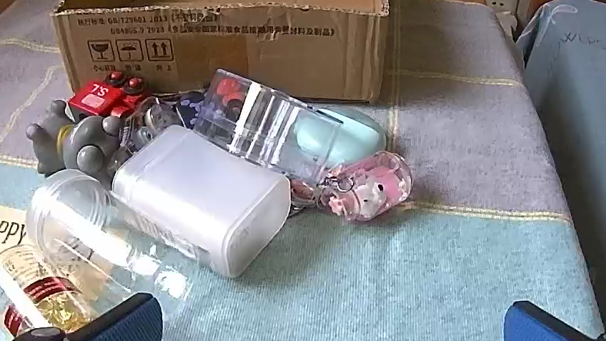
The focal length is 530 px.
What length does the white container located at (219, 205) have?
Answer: 0.092 metres
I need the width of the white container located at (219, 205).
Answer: 0.059 metres
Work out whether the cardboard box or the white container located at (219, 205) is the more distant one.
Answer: the cardboard box
